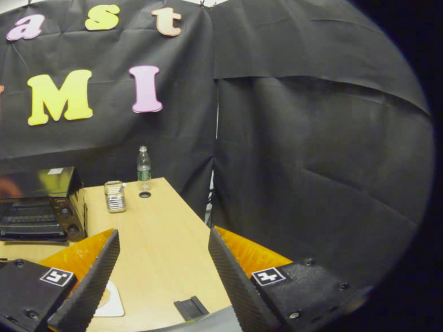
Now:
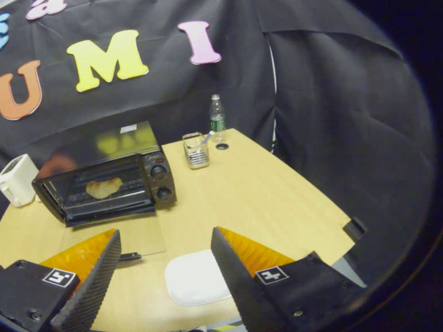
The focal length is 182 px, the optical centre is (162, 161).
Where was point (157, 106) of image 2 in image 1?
[94, 150]
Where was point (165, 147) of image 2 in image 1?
[88, 190]
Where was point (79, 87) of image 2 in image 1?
[30, 121]
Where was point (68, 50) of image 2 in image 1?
[29, 81]
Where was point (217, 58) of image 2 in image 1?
[158, 107]
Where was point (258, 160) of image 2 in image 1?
[169, 210]
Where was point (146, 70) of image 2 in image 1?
[90, 114]
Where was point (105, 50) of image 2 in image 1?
[58, 88]
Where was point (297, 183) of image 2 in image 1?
[200, 236]
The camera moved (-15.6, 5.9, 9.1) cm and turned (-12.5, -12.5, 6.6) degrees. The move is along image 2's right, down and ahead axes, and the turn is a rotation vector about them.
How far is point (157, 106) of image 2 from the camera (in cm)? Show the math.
Same point in image 1: (94, 150)
Lens distortion: too large to triangulate
Depth by eye ≈ 86.0 cm
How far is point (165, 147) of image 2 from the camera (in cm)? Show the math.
Same point in image 1: (88, 190)
Lens distortion: too large to triangulate
Depth by eye ≈ 81.4 cm
